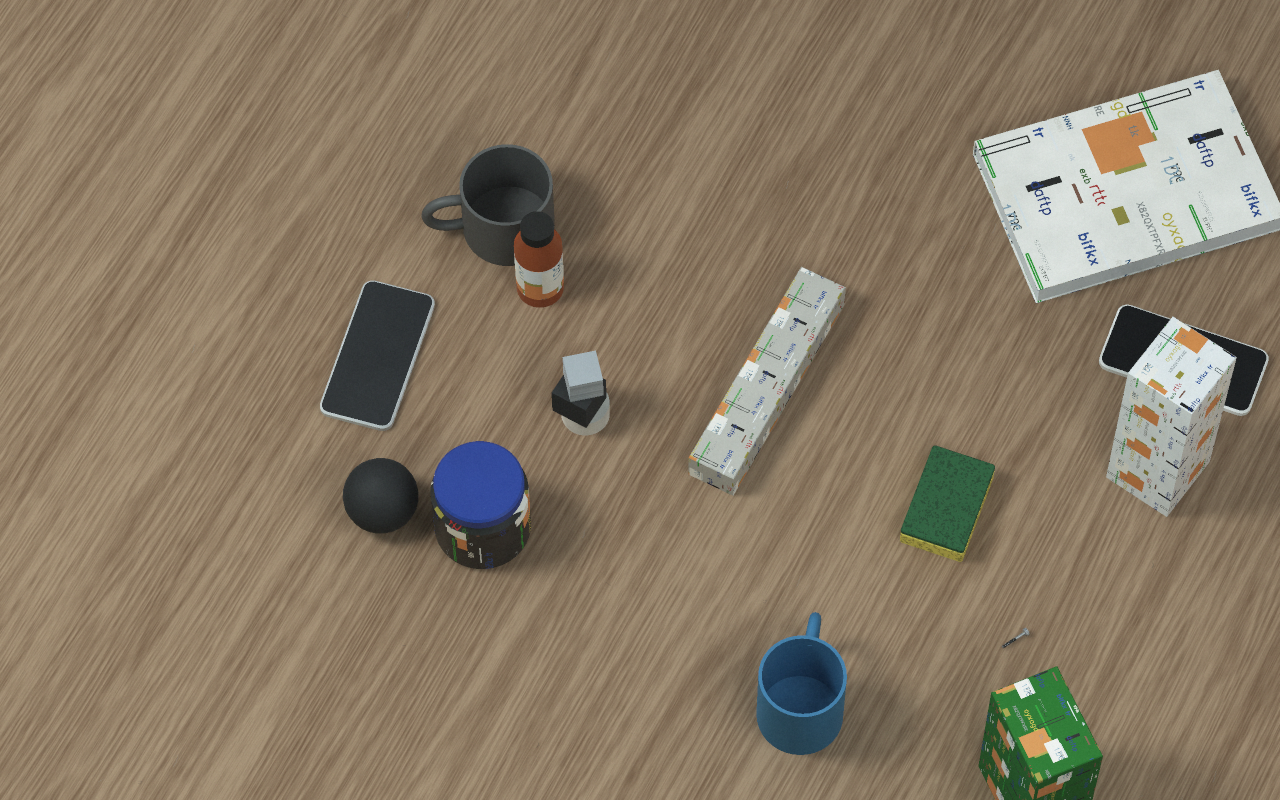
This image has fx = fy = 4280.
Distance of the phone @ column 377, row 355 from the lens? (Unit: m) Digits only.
3.86

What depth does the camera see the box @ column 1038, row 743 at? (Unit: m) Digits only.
3.51

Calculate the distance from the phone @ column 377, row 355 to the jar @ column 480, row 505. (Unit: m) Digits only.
0.23

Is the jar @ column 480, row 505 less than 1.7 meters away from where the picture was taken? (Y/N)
N

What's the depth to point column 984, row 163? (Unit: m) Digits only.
3.92

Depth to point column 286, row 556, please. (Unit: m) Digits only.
3.78

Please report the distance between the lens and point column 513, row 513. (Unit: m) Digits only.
3.70

